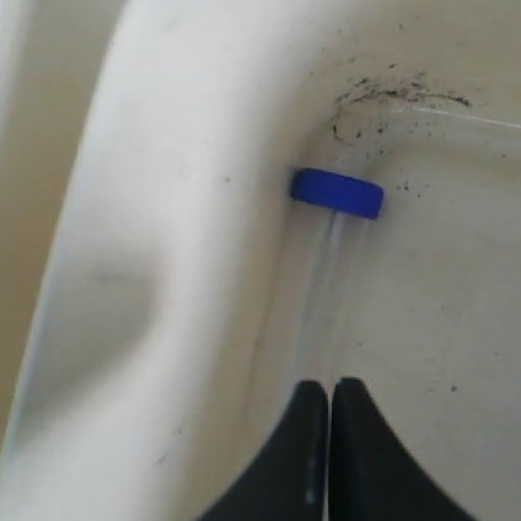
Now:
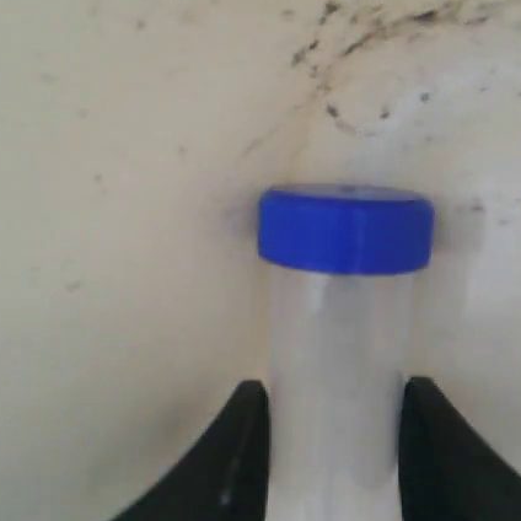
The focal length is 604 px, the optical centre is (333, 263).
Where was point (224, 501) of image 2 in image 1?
on the gripper
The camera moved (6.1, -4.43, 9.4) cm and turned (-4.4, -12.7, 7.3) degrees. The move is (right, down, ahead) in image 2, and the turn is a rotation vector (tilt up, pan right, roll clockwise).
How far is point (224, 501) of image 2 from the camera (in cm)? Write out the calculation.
Same point in image 1: it moves with the camera, so can't triangulate
Depth ≈ 7.7 cm
